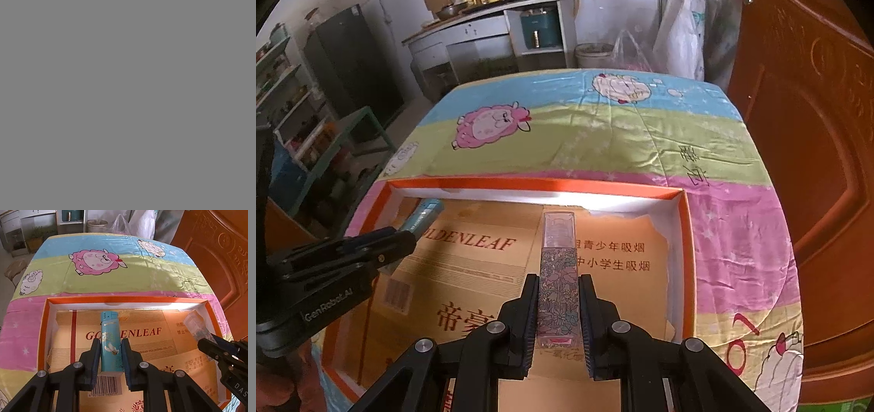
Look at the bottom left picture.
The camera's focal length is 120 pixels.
Q: Who's farther from the camera here, the teal lighter seen at (x=111, y=342) or the cartoon-sheep cloth seen at (x=97, y=264)?
A: cartoon-sheep cloth
Q: Compute the depth of the stool seen at (x=15, y=270) in camera coordinates. (Unit: cm) Digits only.
A: 63.5
Q: Which is nearer in depth, the orange-rimmed box seen at (x=124, y=299) or pixel (x=189, y=393)?
A: pixel (x=189, y=393)
Q: Does pixel (x=199, y=359) appear deeper in the image than pixel (x=98, y=352)? Write 1 for yes and 0 for no.
A: 1
Q: Estimate the camera's range to pixel (x=113, y=371). (Unit: cm) Digits only.
A: 10.3
Q: Depth of pixel (x=167, y=226) from the viewer, in cm? Digits only.
A: 105.4
Q: How far does the camera sit from pixel (x=192, y=314), in cm? Digits only.
A: 16.9
Q: how far away is pixel (x=199, y=292) from the camera in this shot
(Unit: cm) Digits only.
A: 28.3
